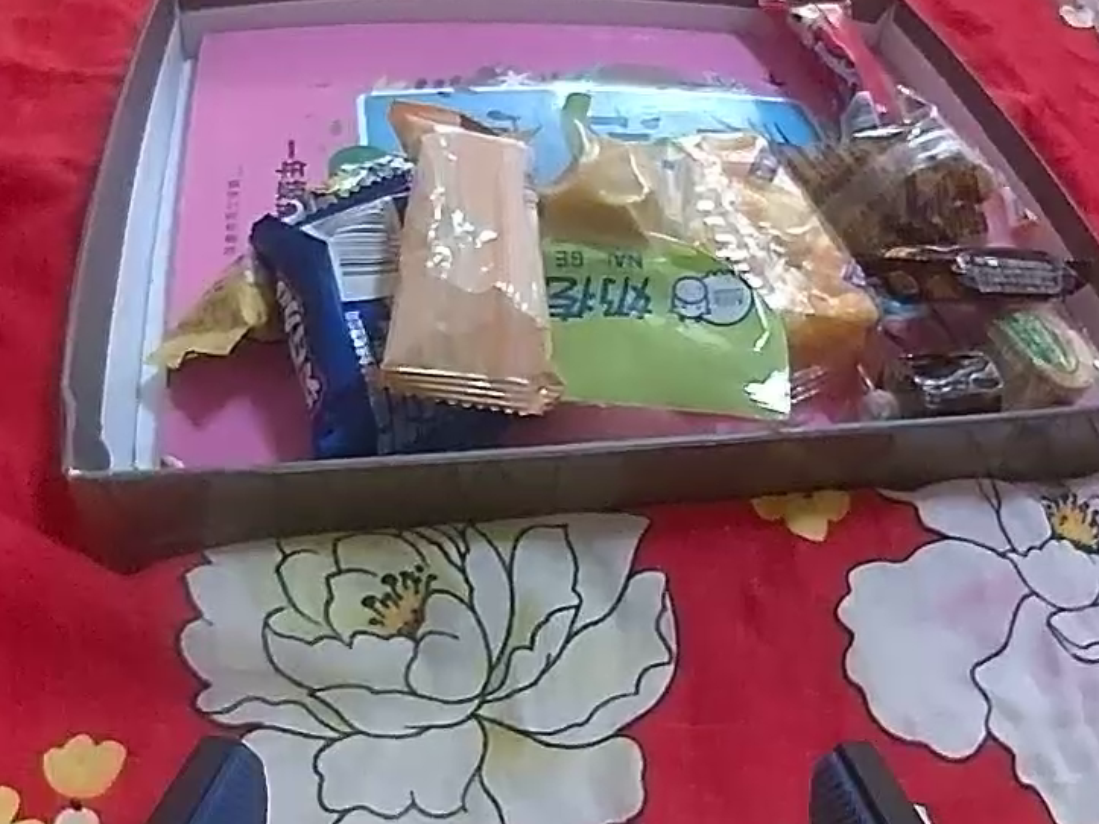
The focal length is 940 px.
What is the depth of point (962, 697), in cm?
21.0
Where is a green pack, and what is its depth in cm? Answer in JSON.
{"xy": [666, 333], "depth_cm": 20.6}
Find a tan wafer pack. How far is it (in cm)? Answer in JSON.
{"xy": [468, 272], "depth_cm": 19.0}
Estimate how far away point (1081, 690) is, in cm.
21.3
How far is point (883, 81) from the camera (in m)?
0.301
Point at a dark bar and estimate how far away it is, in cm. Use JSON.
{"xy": [978, 272], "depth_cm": 23.4}
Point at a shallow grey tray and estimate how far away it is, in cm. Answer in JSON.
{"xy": [506, 488], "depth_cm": 20.0}
